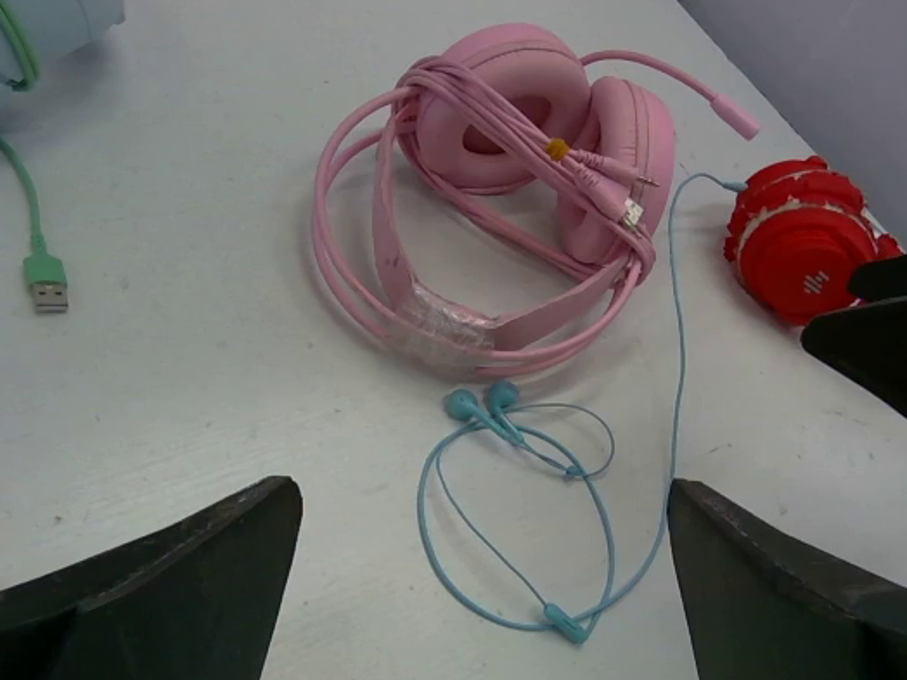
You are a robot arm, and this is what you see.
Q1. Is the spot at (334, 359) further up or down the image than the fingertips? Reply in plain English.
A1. The spot at (334, 359) is further up in the image.

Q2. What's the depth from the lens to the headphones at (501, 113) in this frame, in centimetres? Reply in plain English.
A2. About 34.2 cm from the camera.

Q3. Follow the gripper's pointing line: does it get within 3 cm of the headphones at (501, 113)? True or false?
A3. False

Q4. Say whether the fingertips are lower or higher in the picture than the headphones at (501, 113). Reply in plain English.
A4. The fingertips are lower in the picture.

